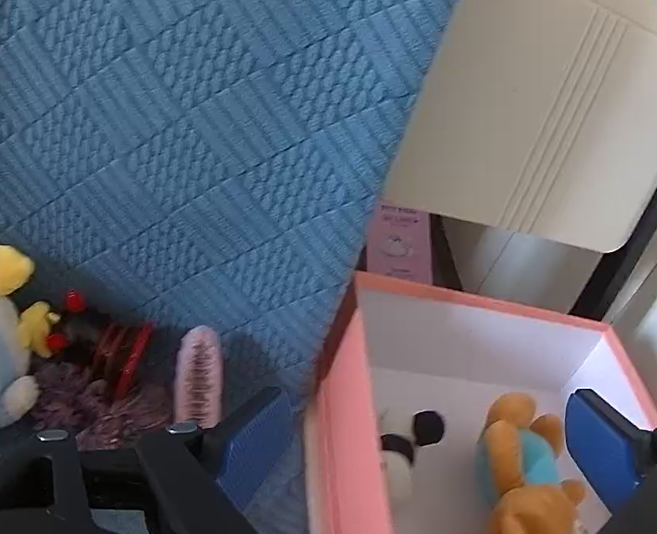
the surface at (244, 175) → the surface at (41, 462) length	0.35 m
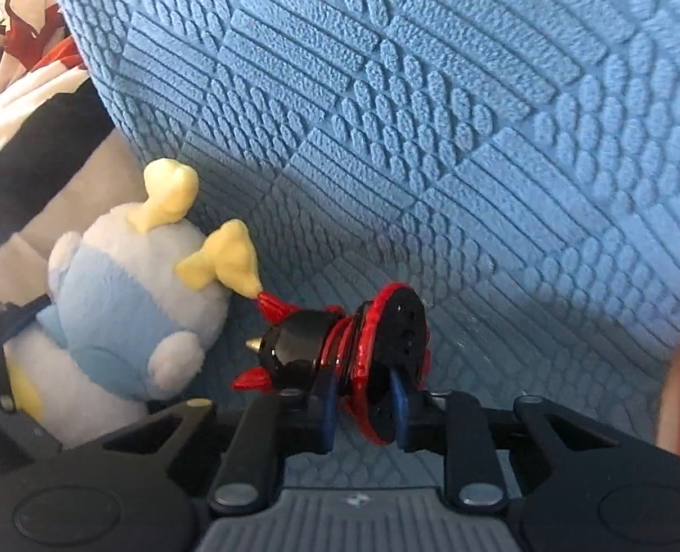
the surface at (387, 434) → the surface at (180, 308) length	0.14 m
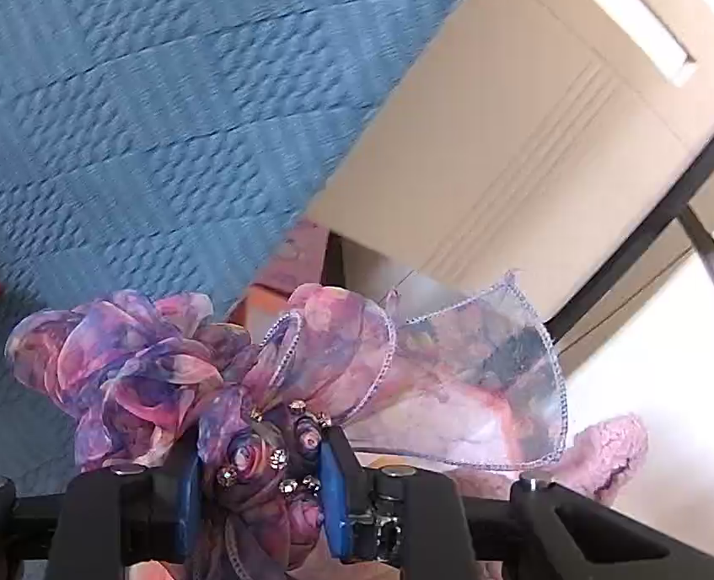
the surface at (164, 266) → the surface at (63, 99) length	0.13 m
